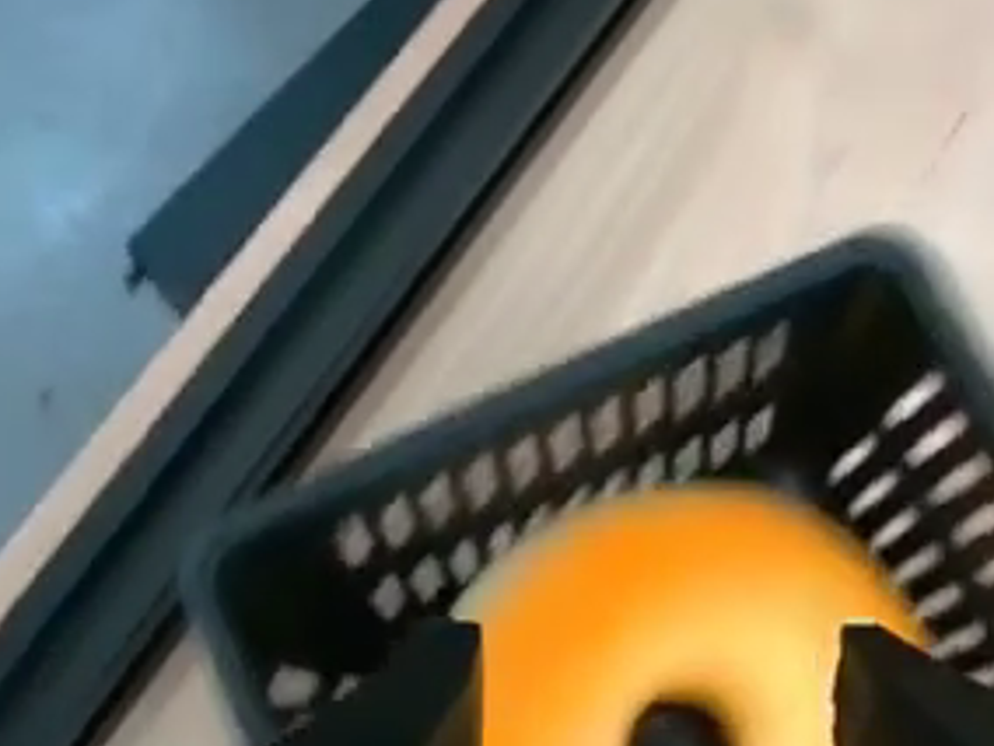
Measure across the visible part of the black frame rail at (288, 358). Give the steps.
True span ~ 2.5 cm
Edges: (238, 319), (346, 403)
Span in the image = sqrt((346 - 238)**2 + (403 - 319)**2) = 137 px
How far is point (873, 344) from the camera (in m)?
0.175
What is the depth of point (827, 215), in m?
0.227
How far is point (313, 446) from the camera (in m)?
0.214
